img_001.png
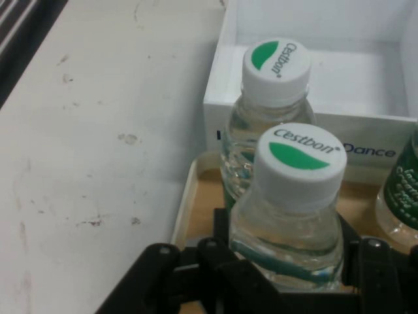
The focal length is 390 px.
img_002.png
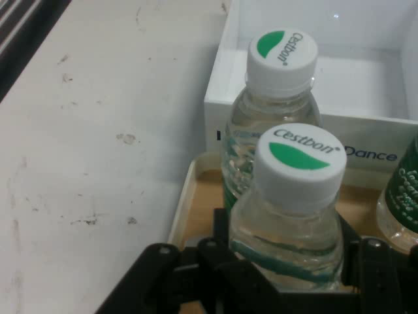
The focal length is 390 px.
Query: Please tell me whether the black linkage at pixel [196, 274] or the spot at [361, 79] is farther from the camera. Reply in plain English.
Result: Of the black linkage at pixel [196, 274] and the spot at [361, 79], the camera is farther from the spot at [361, 79].
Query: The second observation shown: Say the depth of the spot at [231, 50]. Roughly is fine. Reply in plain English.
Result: From the lens, the spot at [231, 50] is about 16 inches away.
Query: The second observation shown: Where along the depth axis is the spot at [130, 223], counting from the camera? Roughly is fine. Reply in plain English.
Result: Along the camera's viewing axis, the spot at [130, 223] is 13 inches out.
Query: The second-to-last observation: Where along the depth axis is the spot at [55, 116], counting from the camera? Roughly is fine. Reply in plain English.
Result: The spot at [55, 116] is at a depth of 17 inches.
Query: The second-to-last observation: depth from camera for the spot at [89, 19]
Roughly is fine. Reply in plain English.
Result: The range from the camera to the spot at [89, 19] is 20 inches.
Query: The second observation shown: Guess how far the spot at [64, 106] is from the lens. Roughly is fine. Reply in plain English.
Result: The depth of the spot at [64, 106] is 17 inches.
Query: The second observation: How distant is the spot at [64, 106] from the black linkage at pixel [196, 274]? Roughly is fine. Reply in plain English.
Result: Measured point to point, the black linkage at pixel [196, 274] and the spot at [64, 106] are 13 inches apart.
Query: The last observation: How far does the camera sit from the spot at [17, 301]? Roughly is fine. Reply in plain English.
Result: The spot at [17, 301] is at a depth of 12 inches.
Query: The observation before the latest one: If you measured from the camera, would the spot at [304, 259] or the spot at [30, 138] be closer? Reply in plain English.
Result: Comparing how far the spot at [304, 259] and the spot at [30, 138] are from the camera, the nearer is the spot at [304, 259].
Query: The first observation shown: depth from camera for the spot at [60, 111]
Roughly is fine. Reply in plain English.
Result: In camera coordinates, the spot at [60, 111] has a depth of 17 inches.
